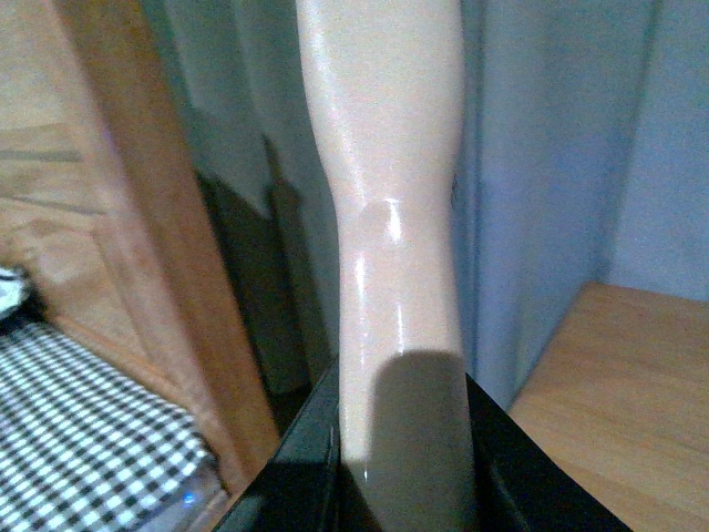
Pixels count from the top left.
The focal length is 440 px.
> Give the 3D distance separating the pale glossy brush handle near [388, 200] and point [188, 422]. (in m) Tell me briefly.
That's roughly 0.495 meters.
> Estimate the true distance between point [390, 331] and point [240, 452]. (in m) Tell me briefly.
About 0.430 meters, straight-line.
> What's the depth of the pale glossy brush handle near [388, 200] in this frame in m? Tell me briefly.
The camera is 0.085 meters from the pale glossy brush handle near [388, 200].
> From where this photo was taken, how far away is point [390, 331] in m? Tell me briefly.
Roughly 0.076 meters from the viewpoint.
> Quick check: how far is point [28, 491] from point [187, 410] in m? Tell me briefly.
Roughly 0.178 meters.
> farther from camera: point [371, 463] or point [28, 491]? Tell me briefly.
I think point [28, 491].
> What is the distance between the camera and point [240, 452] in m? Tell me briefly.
Close to 0.449 meters.
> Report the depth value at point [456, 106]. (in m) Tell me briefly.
Depth: 0.095 meters.
